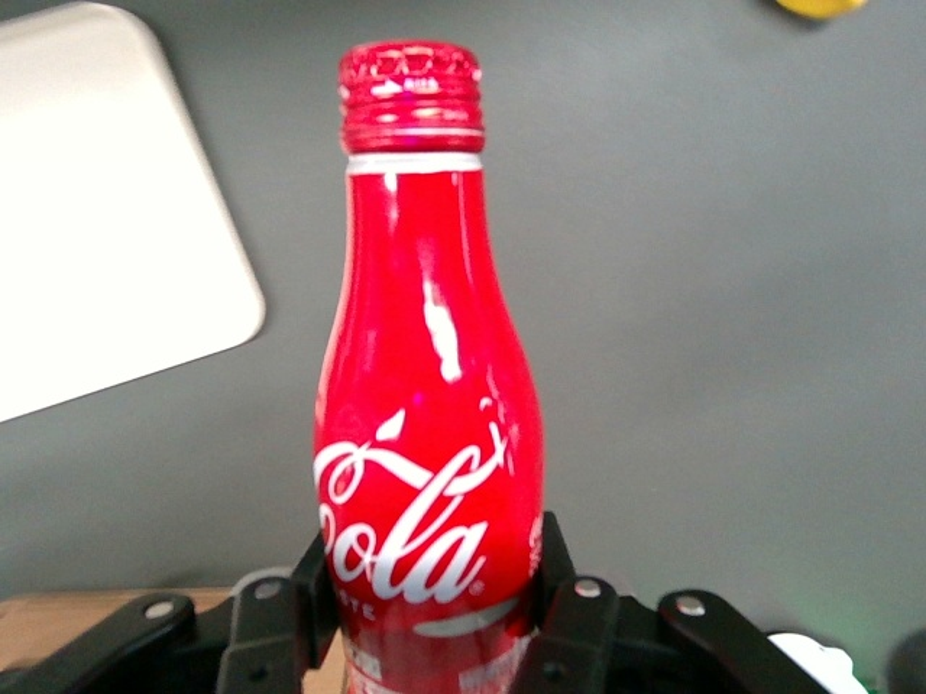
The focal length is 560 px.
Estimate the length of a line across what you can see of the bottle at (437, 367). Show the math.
True span ≈ 4.1 cm
Opposite edges: (323, 367), (527, 367)
Span in the image = 527 - 323 = 204 px
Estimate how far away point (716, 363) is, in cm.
54.7
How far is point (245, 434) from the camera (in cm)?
50.1
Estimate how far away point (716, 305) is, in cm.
53.2
